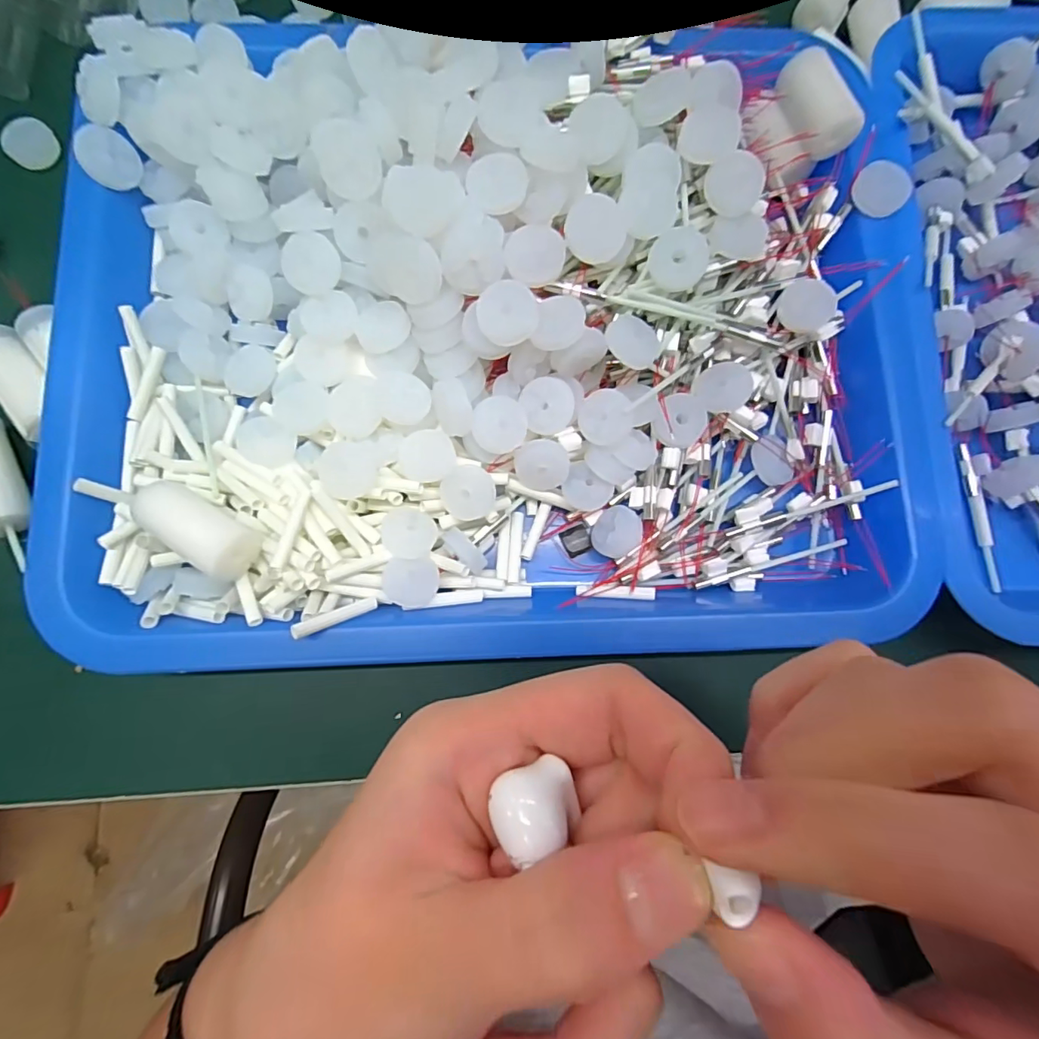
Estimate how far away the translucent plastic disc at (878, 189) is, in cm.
21.1
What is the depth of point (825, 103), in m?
0.207
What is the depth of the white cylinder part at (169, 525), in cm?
18.1
